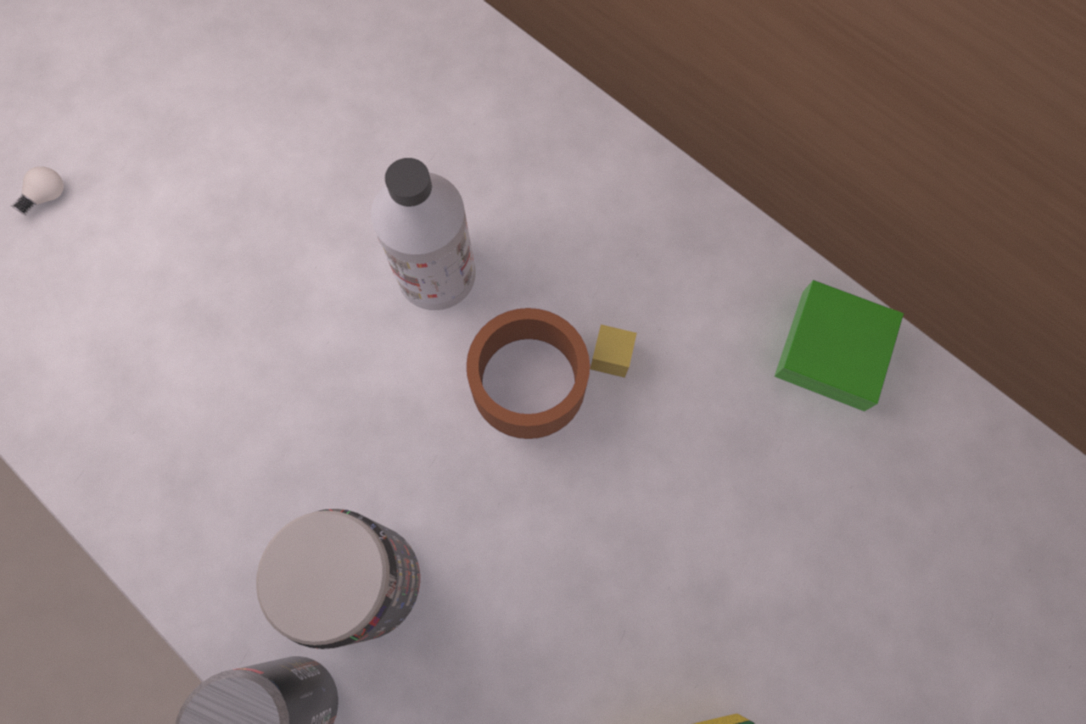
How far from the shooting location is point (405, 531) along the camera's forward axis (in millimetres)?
581

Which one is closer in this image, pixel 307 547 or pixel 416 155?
pixel 307 547

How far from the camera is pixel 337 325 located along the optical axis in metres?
0.63

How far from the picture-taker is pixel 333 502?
1.928ft

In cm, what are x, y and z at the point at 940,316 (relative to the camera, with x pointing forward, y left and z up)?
(87.1, -46.1, 5.3)

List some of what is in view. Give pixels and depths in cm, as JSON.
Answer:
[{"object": "bulb", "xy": [38, 188], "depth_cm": 64.2}, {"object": "bottle", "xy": [424, 235], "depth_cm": 52.6}]

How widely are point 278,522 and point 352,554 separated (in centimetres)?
15.7

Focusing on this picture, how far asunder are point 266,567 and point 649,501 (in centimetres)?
28.6

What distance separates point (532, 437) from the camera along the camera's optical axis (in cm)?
59.7

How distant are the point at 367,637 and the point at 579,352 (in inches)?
9.89

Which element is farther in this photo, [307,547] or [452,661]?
[452,661]

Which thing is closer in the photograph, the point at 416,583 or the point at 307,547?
the point at 307,547

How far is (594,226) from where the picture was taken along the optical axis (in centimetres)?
66.3

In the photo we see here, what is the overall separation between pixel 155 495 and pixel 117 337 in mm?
141

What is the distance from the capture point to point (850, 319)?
609 millimetres

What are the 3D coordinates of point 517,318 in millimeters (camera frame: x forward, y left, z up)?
(585, 20, 34)

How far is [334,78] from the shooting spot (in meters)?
0.71

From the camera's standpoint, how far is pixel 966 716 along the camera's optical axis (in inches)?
21.46
